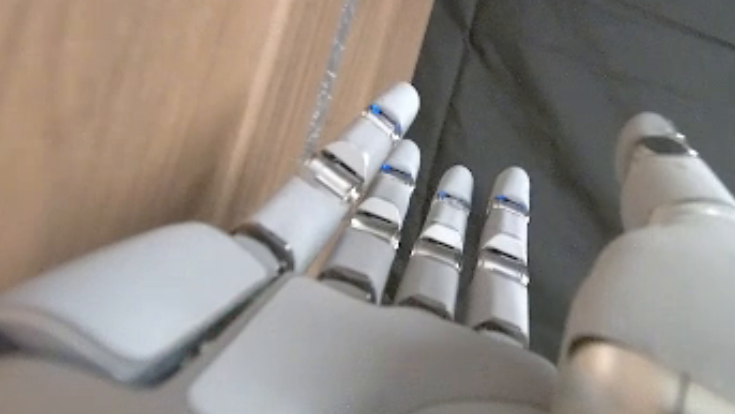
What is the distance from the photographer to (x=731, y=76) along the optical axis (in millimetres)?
528

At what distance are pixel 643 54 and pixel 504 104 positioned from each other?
192 mm

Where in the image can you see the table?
(26, 33)

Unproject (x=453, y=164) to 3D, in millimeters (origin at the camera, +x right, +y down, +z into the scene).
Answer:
(101, -46, 537)

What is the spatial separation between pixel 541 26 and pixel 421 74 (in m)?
0.158

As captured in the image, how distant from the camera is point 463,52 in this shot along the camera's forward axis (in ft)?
1.810

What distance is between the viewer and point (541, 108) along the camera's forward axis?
0.537 metres

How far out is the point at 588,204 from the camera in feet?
1.709

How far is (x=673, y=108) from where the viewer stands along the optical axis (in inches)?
20.75

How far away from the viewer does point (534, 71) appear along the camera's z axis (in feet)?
1.781

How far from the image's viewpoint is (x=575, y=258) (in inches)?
20.29

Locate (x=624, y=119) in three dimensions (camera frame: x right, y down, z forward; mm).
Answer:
(313, -99, 529)

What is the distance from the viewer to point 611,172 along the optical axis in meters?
0.523
